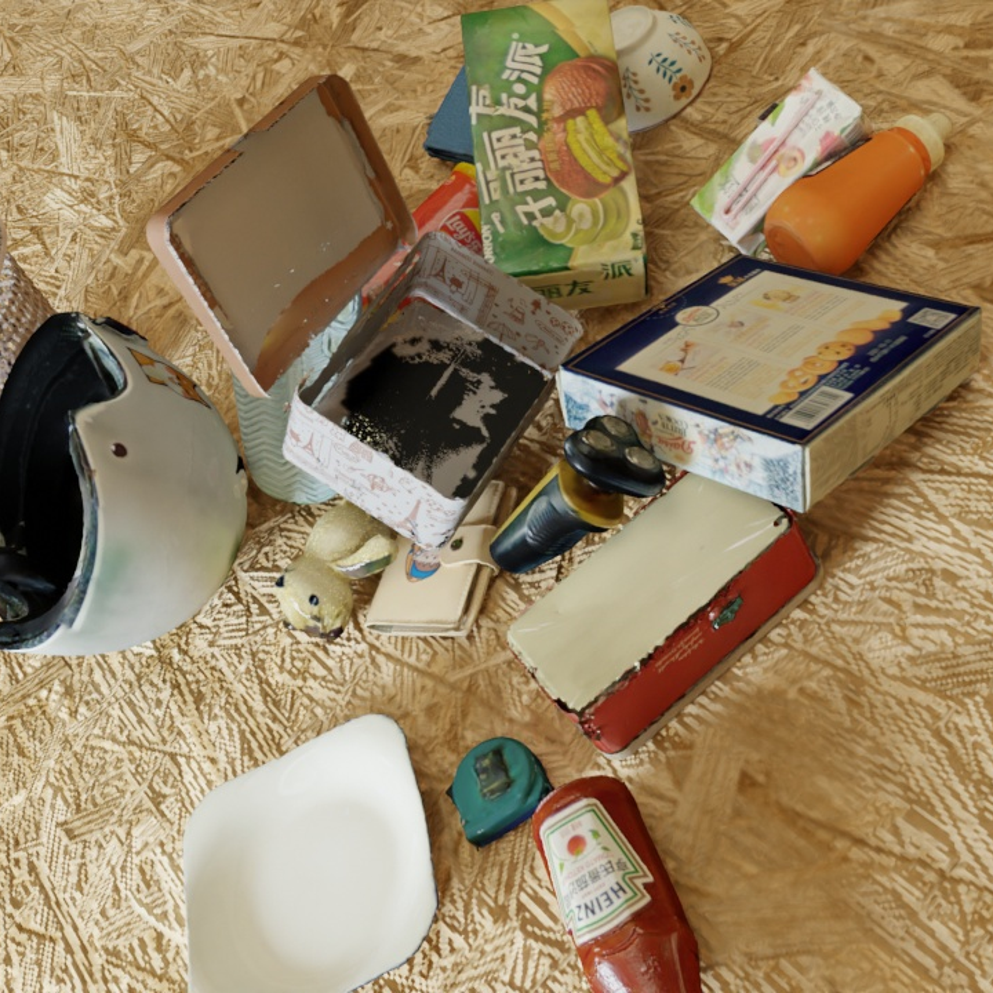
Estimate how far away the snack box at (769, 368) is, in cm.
75.2
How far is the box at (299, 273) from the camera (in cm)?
80.8
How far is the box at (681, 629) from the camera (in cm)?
71.4
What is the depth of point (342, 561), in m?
0.82
